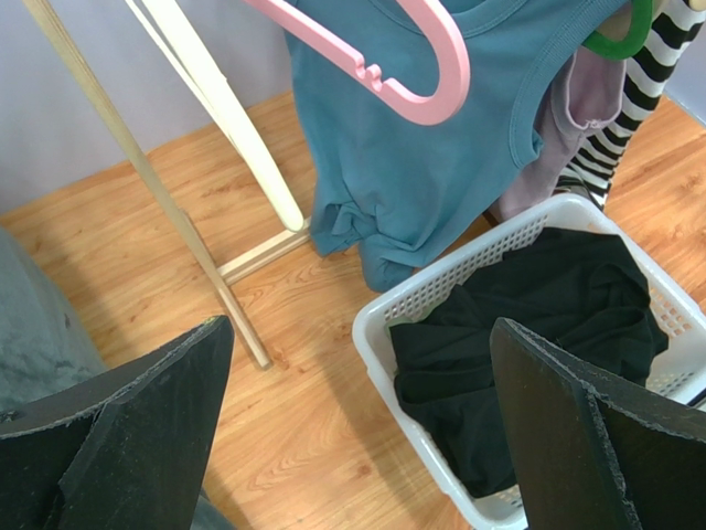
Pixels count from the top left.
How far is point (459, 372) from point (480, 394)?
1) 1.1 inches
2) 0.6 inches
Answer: 1
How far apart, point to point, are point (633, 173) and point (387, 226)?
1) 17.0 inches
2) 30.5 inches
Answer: 1
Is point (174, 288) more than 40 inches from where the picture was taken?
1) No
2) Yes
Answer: 1
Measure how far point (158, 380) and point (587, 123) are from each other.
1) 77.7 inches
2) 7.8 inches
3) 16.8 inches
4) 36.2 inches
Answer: 3
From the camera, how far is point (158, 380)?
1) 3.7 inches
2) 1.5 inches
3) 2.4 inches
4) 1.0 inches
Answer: 1
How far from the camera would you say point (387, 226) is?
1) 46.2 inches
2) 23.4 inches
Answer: 2
